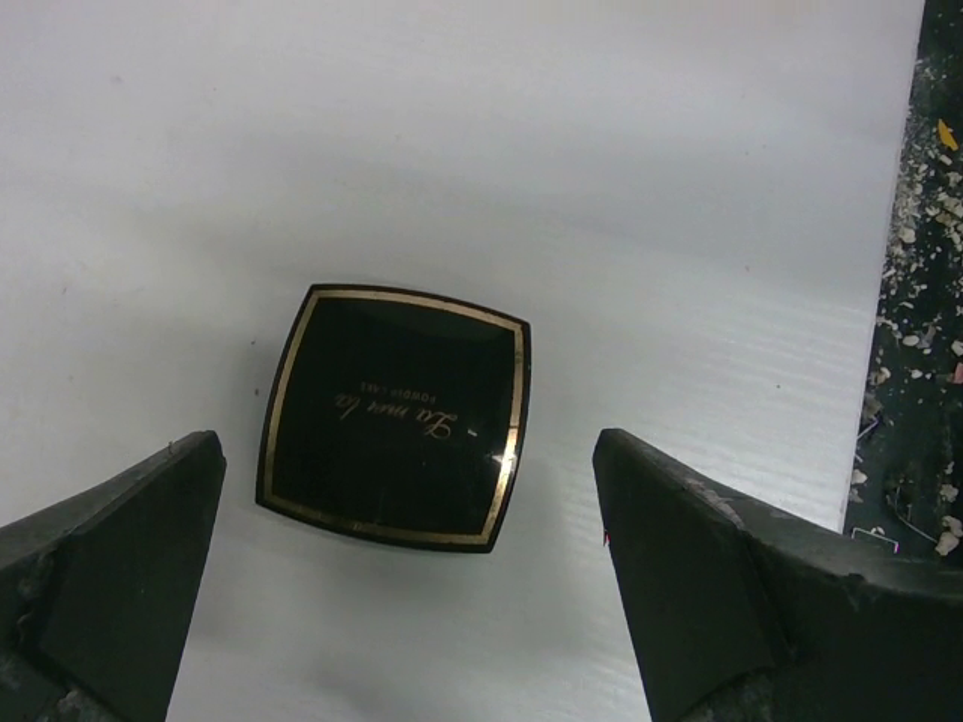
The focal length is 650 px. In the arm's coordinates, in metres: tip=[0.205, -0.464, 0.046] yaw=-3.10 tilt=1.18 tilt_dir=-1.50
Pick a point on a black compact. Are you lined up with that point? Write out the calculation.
Black compact: at (393, 414)
Spot straight below the gripper: (413, 455)
Gap right in the picture ≈ -0.005 m
Gap up in the picture ≈ 0.010 m
Picture right, in the arm's axes = (cos(yaw), sin(yaw)) = (cos(-3.10), sin(-3.10)) = (-0.999, -0.042)
Picture up, in the arm's axes = (-sin(yaw), cos(yaw)) = (0.042, -0.999)
Move = gap right · picture right + gap up · picture up = -0.005 · (-0.999, -0.042) + 0.010 · (0.042, -0.999) = (0.005, -0.010) m
Target = tip + move = (0.205, -0.464) + (0.005, -0.010) = (0.210, -0.474) m
Distance to move = √(0.005² + (-0.010)²) = 0.011 m
Lined up (within 0.02 m)? 0.011 < 0.02, so yes
